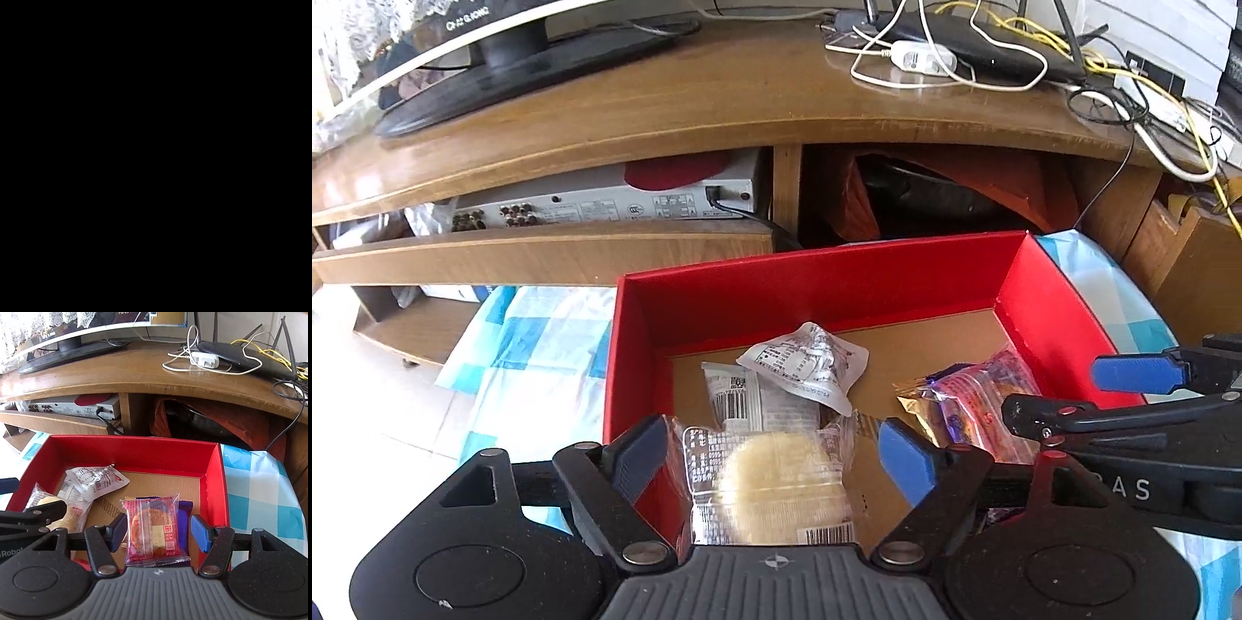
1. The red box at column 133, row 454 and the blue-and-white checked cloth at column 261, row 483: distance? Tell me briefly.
0.217 m or so.
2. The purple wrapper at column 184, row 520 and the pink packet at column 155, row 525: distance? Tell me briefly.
0.046 m or so.
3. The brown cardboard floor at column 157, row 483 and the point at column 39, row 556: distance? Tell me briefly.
0.230 m or so.
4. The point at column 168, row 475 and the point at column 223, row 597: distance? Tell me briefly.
0.246 m or so.
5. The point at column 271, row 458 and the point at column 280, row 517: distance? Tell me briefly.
0.108 m or so.
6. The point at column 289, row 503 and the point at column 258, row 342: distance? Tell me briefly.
0.499 m or so.
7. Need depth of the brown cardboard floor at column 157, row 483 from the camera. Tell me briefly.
It's roughly 0.276 m from the lens.
